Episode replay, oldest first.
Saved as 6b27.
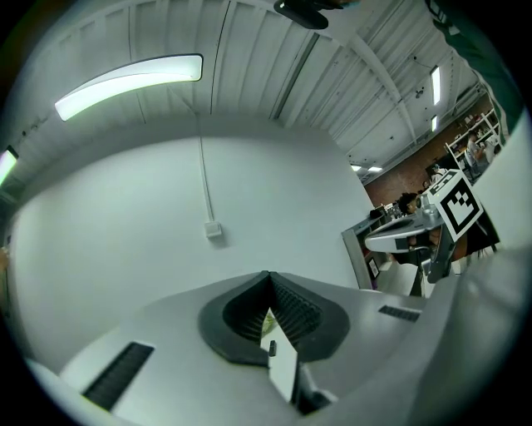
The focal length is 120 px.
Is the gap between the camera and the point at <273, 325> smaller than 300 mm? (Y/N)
N
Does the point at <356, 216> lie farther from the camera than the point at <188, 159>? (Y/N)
Y
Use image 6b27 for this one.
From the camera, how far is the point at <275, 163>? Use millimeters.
1058 mm
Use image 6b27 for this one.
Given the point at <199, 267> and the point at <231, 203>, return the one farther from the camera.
The point at <231, 203>
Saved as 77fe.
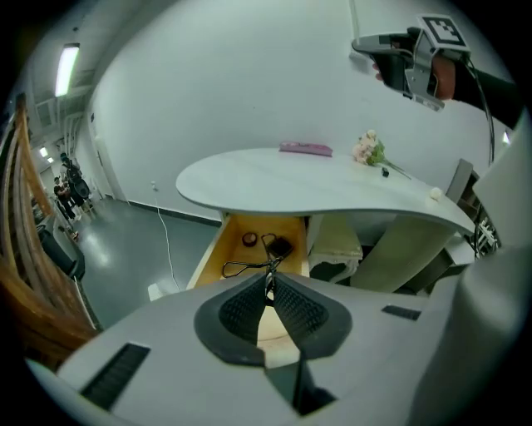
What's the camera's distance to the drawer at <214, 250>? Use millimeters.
271 mm
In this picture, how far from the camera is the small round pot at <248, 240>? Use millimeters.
393 mm
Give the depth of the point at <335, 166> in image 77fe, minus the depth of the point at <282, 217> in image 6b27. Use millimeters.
-511 mm
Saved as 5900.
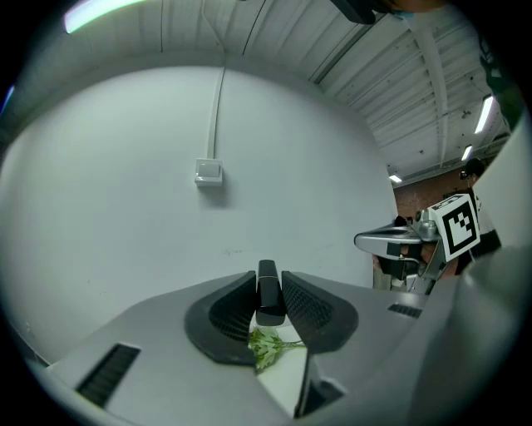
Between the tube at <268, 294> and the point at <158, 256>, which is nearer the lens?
The tube at <268, 294>
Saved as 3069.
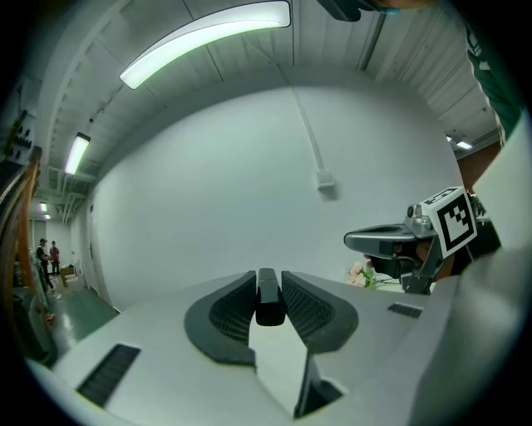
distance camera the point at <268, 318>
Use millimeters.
87 mm
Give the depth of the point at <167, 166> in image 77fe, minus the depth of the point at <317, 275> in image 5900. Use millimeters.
435 mm
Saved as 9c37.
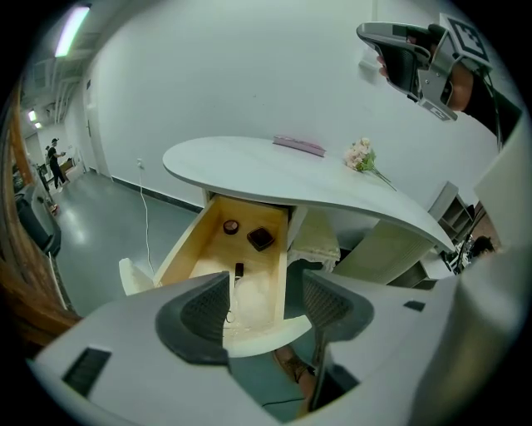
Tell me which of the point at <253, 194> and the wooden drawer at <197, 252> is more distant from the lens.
The wooden drawer at <197, 252>
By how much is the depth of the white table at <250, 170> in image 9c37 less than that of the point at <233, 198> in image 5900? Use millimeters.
206 mm
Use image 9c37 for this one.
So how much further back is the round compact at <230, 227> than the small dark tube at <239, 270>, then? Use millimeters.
94 mm
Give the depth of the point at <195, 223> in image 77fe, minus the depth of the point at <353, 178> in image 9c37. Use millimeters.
899 mm
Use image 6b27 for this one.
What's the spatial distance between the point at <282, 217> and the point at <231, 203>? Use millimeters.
360 mm
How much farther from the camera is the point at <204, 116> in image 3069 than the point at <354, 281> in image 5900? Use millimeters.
212 mm
